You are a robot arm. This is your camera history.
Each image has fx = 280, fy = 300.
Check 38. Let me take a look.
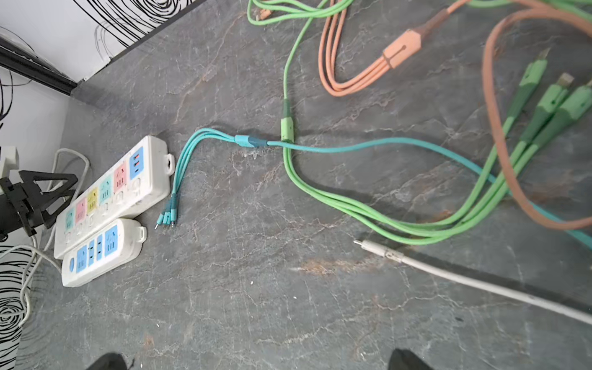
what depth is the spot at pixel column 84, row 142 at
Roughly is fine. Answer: 53 centimetres.
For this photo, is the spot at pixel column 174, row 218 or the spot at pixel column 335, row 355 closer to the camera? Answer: The spot at pixel column 335, row 355.
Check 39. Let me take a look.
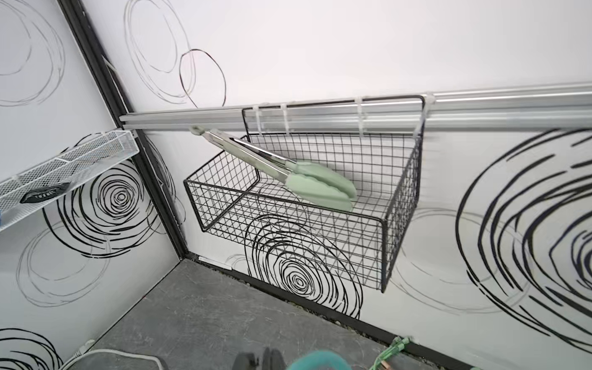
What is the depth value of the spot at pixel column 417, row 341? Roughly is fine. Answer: 56 centimetres.
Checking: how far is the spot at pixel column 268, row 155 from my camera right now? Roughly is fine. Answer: 42 centimetres.
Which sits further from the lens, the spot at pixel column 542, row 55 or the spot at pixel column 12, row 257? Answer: The spot at pixel column 12, row 257.
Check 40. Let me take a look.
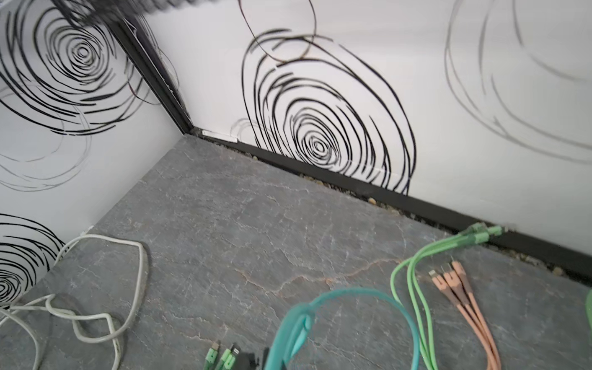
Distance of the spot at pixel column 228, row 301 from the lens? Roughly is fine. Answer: 36 centimetres.
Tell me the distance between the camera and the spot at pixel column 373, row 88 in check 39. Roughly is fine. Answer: 38 centimetres.
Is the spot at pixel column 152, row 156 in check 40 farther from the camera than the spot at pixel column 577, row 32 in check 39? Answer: Yep.
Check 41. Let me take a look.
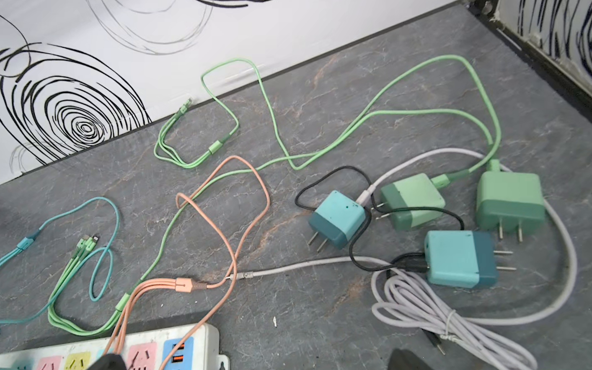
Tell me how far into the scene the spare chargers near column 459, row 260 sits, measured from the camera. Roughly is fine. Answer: 25 centimetres.
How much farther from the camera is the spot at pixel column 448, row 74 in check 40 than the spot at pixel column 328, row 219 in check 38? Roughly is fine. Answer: 5 centimetres.
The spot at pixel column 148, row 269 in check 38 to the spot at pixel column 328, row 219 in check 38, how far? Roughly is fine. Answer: 25 centimetres.
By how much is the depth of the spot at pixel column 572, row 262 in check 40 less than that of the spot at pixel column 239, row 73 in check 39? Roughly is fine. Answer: 17 centimetres.
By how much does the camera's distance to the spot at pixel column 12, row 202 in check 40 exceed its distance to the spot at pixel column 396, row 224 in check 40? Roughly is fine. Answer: 14 centimetres.
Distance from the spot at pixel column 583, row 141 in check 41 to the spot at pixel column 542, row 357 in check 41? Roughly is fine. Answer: 20 centimetres.
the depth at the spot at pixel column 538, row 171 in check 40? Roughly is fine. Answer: 29 centimetres.
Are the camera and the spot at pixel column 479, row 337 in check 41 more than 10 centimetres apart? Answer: Yep.
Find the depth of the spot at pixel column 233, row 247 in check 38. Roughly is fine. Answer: 27 centimetres.
